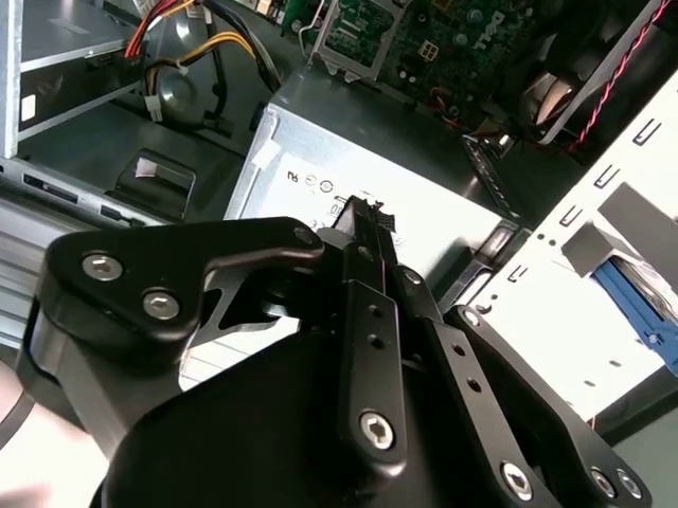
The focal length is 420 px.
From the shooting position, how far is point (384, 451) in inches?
2.38

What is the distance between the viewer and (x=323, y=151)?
198 mm

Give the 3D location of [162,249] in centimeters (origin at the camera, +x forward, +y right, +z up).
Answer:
(8.4, -3.5, 0.1)

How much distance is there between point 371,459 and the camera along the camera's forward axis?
0.191 feet

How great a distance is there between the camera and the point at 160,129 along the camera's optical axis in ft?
1.089

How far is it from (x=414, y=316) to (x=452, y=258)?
0.127m

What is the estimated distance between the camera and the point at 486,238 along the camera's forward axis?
0.712 feet

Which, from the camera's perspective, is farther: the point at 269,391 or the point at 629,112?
the point at 629,112

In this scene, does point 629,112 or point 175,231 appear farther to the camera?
point 629,112

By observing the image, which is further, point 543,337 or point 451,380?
point 543,337

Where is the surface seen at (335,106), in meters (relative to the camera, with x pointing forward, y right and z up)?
(0.228, -0.001, 0.080)

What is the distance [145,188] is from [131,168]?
0.46 inches

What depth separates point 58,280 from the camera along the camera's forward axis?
0.219 ft

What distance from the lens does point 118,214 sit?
0.697ft

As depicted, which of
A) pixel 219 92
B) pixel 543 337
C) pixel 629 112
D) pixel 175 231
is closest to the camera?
pixel 175 231

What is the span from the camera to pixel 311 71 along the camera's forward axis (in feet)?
0.893

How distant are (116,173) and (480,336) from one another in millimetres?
248

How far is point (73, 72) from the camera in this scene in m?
0.232

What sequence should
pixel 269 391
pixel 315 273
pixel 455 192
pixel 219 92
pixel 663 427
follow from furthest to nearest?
1. pixel 663 427
2. pixel 219 92
3. pixel 455 192
4. pixel 315 273
5. pixel 269 391

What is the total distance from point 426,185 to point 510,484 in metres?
0.157

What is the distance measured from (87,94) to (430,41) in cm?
22.7

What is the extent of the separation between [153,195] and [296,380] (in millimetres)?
174

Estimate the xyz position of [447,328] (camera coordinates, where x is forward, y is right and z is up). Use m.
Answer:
(0.100, 0.026, -0.018)
